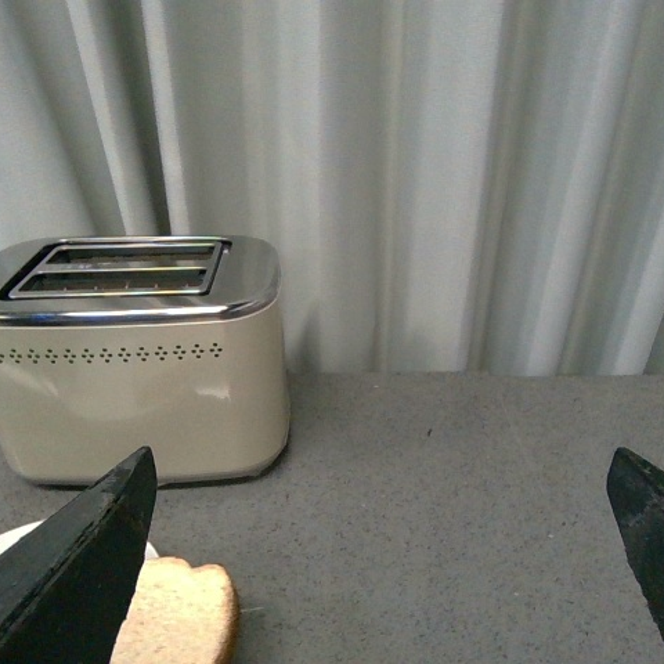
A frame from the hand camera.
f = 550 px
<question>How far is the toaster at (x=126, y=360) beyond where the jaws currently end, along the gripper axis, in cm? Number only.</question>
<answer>26.9</answer>
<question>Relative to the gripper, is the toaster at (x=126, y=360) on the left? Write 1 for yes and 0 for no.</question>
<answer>1</answer>
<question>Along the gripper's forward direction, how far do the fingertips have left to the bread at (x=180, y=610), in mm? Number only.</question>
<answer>117</answer>
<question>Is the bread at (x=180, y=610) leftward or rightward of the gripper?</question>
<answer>left</answer>
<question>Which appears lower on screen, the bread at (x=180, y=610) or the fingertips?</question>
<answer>the bread at (x=180, y=610)</answer>
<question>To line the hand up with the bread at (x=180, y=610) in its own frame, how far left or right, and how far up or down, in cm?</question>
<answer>left: 9.1; down: 22.1</answer>
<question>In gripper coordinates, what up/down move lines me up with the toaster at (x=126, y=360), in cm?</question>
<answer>down: 14.9</answer>
